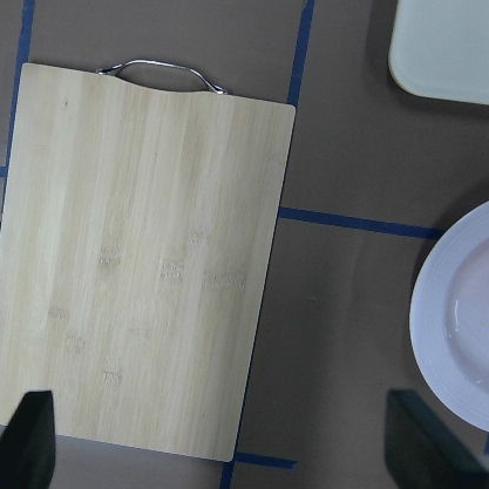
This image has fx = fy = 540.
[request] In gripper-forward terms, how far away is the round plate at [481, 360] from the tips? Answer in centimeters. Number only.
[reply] 32.2
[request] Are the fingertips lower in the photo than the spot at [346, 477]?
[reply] no
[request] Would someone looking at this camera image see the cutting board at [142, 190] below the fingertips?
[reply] no
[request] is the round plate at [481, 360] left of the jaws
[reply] no
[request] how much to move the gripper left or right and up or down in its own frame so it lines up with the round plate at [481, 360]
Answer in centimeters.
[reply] 26.4 to the right, 11.6 down
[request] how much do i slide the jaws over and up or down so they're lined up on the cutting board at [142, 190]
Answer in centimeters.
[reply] 4.3 to the left, 3.7 up
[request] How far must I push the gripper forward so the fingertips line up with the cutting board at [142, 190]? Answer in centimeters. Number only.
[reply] 33.2
